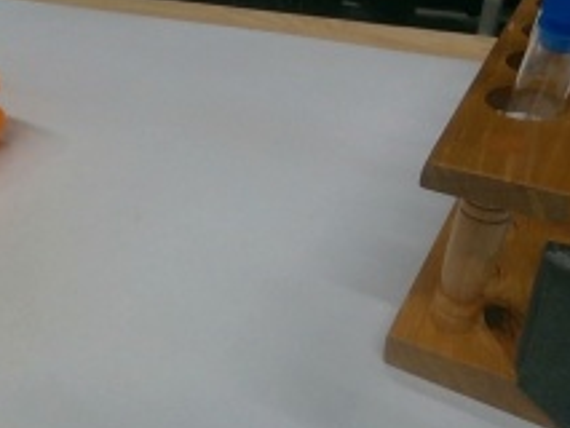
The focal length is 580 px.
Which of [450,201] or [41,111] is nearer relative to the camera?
[450,201]

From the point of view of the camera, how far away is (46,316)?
228 mm

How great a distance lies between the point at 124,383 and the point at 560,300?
16.0 centimetres

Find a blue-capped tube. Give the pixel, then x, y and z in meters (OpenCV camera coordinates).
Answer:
[560, 30], at (0.067, -0.046, 0.162)

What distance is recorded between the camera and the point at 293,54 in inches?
17.26

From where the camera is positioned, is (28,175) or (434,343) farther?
(28,175)

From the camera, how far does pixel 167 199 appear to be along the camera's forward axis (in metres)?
0.295

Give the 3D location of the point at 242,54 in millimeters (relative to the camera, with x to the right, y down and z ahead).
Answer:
(-33, -120, 442)

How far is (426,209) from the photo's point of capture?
0.949ft

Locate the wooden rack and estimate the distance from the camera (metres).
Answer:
[544,191], 0.155 metres

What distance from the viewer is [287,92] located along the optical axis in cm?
39.1

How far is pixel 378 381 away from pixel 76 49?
381 millimetres

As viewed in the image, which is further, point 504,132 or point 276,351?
point 276,351

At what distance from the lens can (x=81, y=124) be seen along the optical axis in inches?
14.21

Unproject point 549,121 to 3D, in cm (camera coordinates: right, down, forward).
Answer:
(7.3, -2.6, 18.1)

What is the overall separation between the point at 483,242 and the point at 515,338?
0.044m

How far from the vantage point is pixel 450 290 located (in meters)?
0.205

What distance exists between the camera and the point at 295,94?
15.20 inches

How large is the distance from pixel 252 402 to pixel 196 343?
0.034 meters
